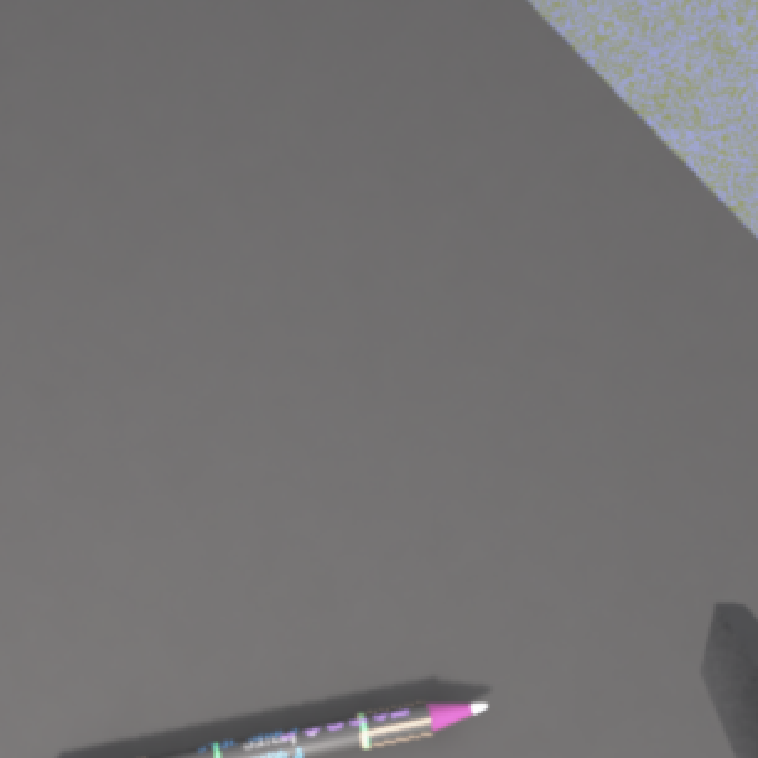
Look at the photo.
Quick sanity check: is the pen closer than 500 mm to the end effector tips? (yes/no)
Yes.

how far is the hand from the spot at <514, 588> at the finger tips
234 mm.

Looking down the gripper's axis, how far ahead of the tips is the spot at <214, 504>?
199 mm.

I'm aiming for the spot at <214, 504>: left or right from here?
Left.

